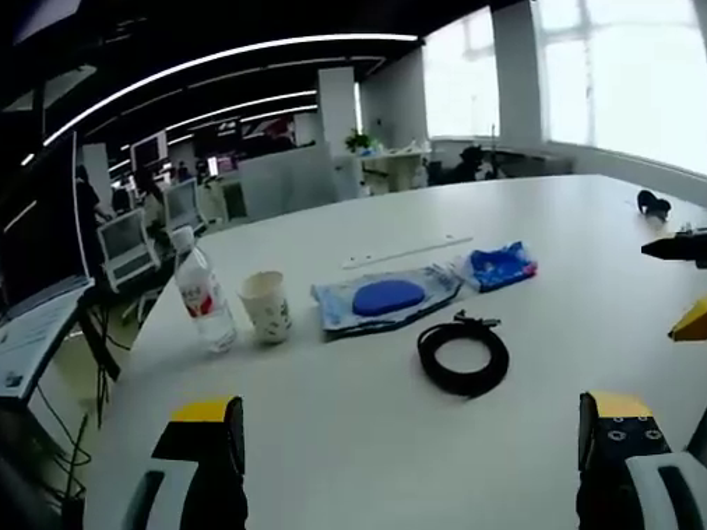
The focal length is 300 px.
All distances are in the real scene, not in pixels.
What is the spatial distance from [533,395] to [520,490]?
10.8 cm

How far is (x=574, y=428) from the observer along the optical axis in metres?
0.183

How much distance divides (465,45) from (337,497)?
4313 mm

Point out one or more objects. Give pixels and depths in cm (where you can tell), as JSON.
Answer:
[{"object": "white tabletop", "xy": [387, 490], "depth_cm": 18.6}, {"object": "black coiled cable", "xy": [463, 355]}]

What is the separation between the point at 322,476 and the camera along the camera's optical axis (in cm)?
20.6

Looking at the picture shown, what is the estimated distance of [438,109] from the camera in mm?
3891

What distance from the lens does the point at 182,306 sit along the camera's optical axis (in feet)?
1.766

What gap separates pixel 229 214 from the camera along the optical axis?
1950 mm

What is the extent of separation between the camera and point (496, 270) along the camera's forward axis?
45.5cm

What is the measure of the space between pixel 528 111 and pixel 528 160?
0.675 metres

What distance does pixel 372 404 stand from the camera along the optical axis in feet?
0.898

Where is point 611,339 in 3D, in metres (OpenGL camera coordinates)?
(0.324, -0.094, -0.262)

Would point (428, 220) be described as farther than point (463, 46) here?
No

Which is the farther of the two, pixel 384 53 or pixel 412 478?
pixel 384 53

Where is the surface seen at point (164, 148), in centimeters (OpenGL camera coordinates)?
(-213.7, 125.8, -259.2)

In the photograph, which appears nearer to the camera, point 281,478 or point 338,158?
point 281,478

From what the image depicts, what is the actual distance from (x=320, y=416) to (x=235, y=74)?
17.960 ft

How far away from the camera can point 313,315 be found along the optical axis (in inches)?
17.52
